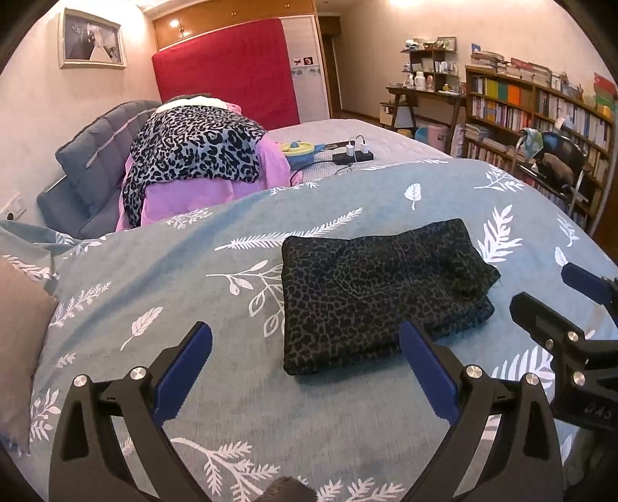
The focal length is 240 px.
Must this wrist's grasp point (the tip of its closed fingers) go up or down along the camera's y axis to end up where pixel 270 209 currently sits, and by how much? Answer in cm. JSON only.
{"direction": "up", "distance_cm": 13.7}

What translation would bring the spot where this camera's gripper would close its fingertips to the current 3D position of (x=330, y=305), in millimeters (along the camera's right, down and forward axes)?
(31, 29, 161)

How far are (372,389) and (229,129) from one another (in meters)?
0.911

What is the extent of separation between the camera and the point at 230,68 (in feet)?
7.346

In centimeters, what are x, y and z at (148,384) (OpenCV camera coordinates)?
(-5.5, 4.5, 6.0)

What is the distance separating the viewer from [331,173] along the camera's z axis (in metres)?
1.113

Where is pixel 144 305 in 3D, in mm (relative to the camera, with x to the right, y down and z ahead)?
(-296, 93, 356)

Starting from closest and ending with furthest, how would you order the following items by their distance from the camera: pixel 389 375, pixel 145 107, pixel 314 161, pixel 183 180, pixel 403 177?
pixel 389 375 < pixel 403 177 < pixel 183 180 < pixel 314 161 < pixel 145 107

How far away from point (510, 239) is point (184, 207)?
39.23 inches

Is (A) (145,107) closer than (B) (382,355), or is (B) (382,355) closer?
(B) (382,355)

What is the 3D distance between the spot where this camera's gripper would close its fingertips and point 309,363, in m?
0.132

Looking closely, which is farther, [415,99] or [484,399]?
[415,99]

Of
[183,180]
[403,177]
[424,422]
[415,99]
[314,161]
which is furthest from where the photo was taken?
[415,99]

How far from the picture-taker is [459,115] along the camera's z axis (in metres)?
1.818

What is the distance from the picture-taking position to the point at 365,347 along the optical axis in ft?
0.778

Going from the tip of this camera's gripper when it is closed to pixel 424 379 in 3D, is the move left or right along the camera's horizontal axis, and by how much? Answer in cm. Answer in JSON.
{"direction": "right", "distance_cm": 5.0}

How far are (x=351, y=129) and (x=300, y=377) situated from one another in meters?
1.995

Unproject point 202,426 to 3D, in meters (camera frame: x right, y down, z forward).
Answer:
(-0.121, 0.201, 0.206)

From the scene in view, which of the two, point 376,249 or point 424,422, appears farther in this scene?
point 376,249

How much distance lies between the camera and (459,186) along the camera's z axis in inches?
20.09

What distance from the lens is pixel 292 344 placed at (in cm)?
25.1

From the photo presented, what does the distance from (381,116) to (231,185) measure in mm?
3291

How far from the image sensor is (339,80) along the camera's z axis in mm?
4528

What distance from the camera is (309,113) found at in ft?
10.391

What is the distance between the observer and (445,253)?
30.1 cm

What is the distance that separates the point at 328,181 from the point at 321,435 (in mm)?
525

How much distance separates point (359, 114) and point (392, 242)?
16.707 ft
